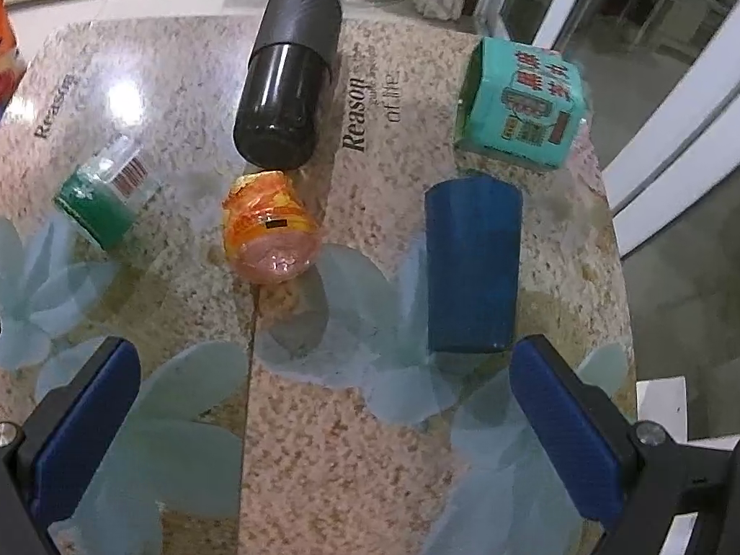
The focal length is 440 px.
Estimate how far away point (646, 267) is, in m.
1.111
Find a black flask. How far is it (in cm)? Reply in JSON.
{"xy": [288, 90], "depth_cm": 33.4}
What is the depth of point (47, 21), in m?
1.557
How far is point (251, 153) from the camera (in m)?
0.347
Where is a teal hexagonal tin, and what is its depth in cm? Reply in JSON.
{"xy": [522, 104], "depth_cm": 31.8}
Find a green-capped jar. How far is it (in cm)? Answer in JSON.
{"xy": [106, 194], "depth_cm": 29.7}
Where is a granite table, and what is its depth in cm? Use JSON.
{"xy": [339, 501], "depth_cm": 26.2}
